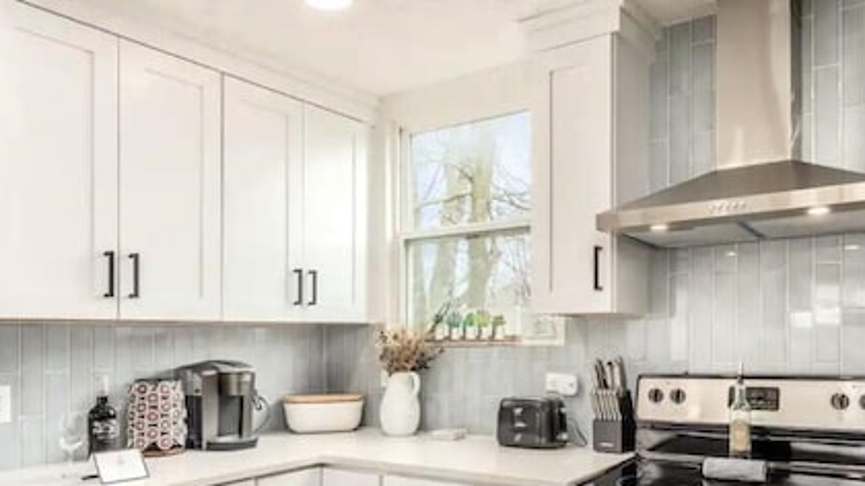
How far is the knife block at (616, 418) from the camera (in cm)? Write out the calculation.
Edge pixels: (613, 390), (613, 453)
Real size ≈ 22.2 cm
Size in the image = 453 - 390 = 63 px
Focal length ≈ 740 px
Distance from the camera = focal length * real size / size in the image = 740 * 22.2 / 63 = 260.8 cm
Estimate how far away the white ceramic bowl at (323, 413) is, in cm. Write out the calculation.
Edge pixels: (283, 414), (363, 413)
Real size ≈ 35.0 cm
Size in the image = sqrt((363 - 283)^2 + (414 - 413)^2) = 80 px
Distance from the camera = focal length * real size / size in the image = 740 * 35.0 / 80 = 323.8 cm
